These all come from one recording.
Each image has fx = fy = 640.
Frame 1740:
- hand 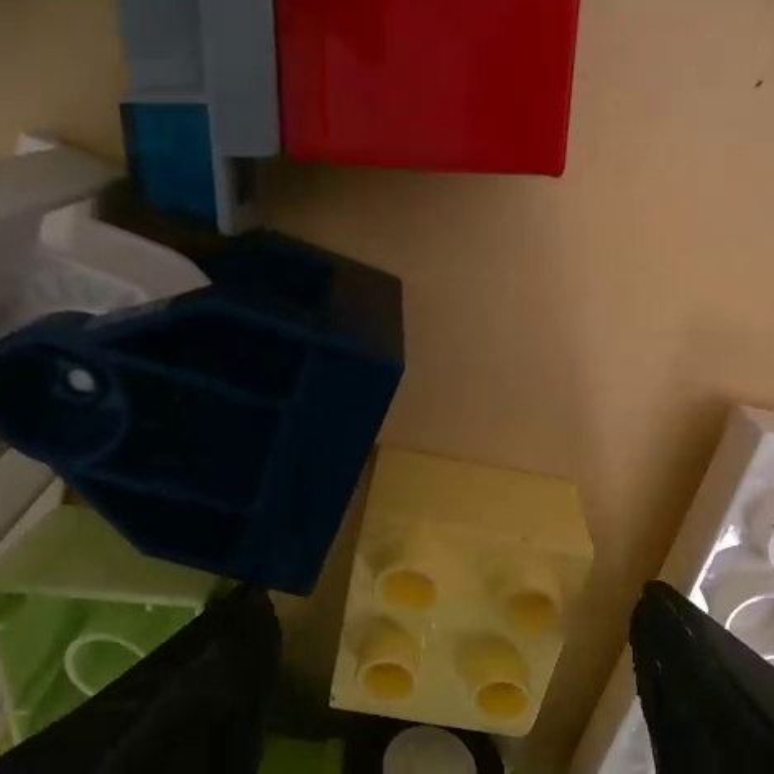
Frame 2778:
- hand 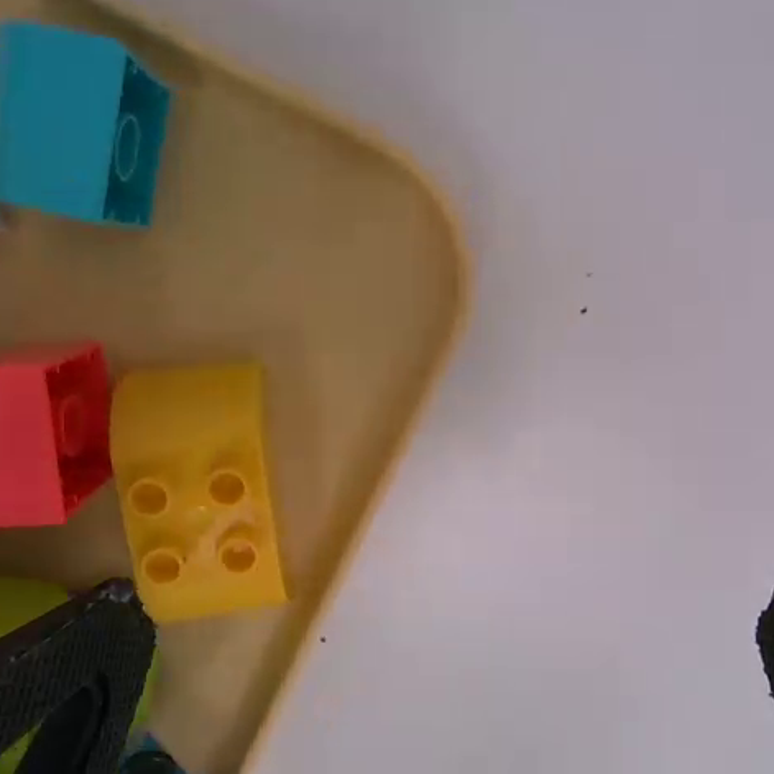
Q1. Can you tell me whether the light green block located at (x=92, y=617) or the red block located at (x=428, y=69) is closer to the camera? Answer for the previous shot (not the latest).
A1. The red block

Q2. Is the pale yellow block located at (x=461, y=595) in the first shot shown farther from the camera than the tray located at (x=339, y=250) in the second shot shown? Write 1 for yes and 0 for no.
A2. 0

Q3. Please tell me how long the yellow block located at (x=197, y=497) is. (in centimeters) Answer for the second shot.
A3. 5.8 cm

